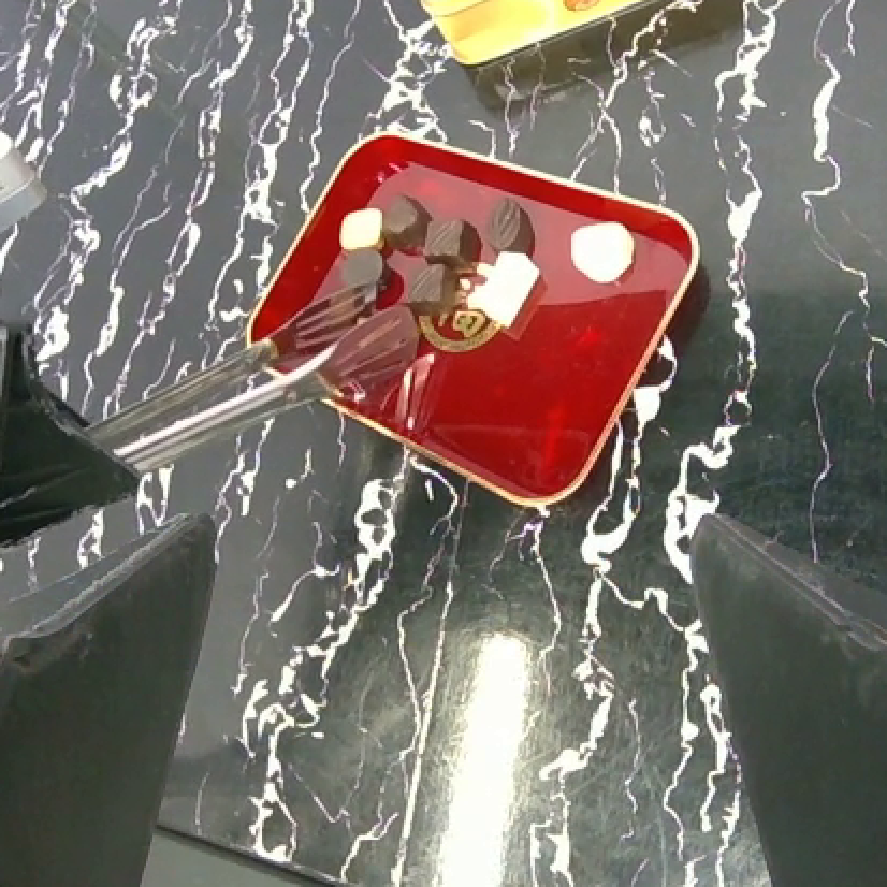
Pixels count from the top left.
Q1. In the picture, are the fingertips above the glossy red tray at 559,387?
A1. No.

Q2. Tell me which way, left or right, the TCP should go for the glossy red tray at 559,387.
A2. Right.

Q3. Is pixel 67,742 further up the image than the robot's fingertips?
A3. No.

